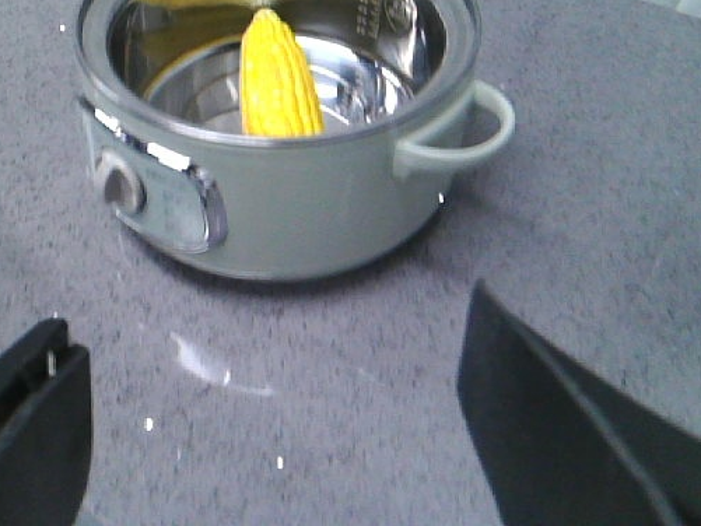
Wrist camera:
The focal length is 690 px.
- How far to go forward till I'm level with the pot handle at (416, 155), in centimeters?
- 22.8 cm.
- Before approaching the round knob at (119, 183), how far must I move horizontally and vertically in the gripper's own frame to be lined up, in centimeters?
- 8.0 cm to the left / 6.6 cm down.
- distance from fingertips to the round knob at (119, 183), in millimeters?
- 272 mm.
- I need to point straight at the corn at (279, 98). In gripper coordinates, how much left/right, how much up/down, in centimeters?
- 0.8 cm to the right / 3.2 cm down.
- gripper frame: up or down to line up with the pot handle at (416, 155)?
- Down.
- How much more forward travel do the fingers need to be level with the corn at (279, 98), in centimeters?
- 30.8 cm.
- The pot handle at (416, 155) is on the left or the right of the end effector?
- Right.
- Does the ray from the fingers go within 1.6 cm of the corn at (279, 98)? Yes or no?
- No.
